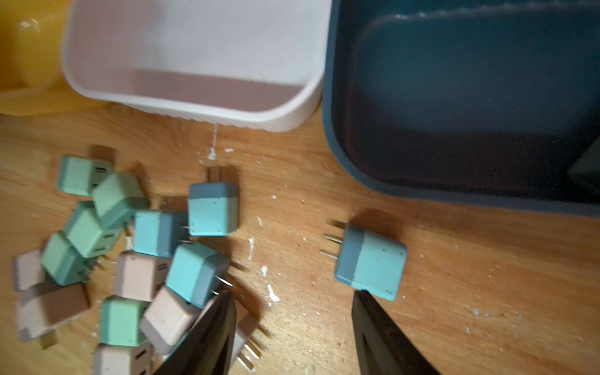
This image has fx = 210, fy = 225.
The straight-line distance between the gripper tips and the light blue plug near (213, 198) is 12.8 cm.
